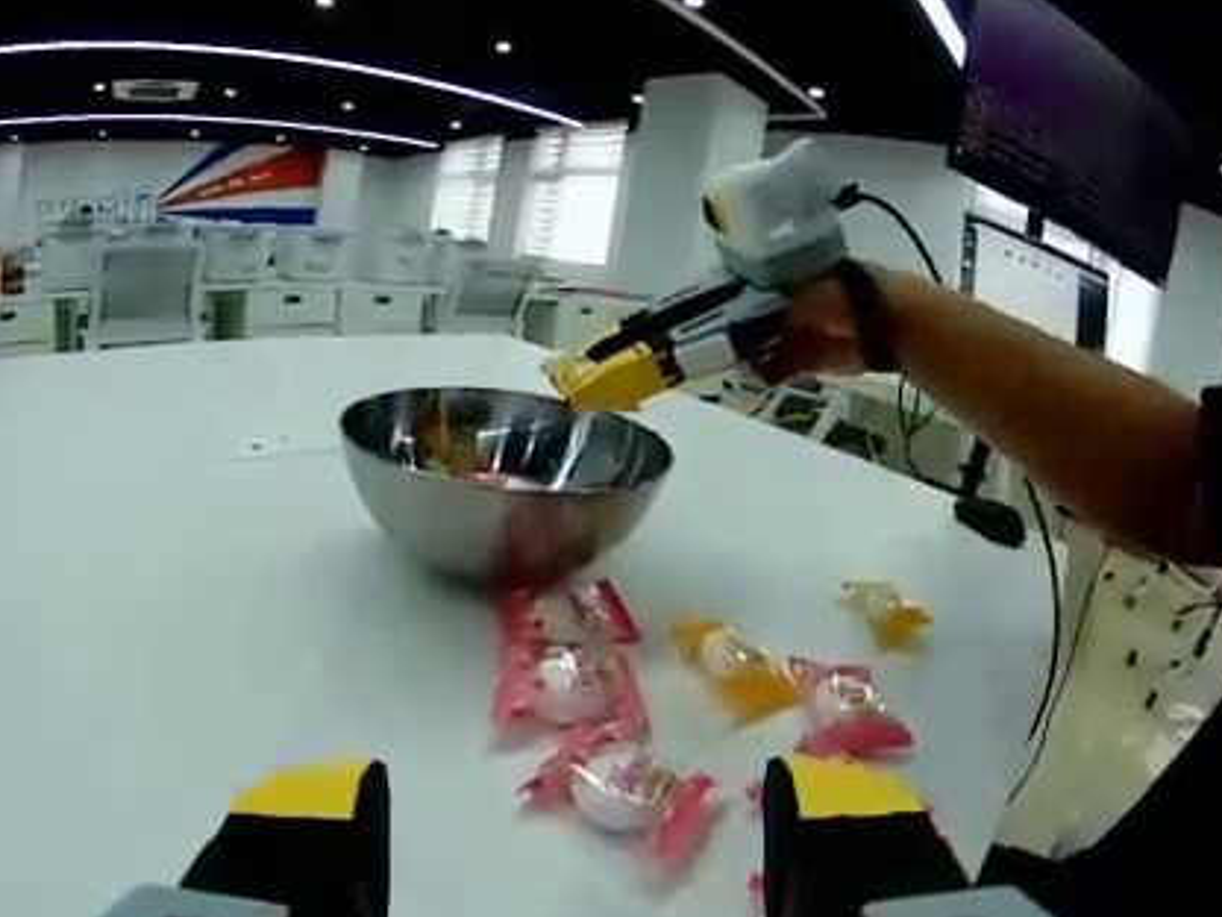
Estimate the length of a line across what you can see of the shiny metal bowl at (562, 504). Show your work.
True size ≈ 15.7 cm
Edge pixels: (351, 474), (650, 501)
Size in pixels = √((650 − 351)² + (501 − 474)²) = 300 px
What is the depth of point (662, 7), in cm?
312.1
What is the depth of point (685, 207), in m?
4.09
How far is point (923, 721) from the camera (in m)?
0.28
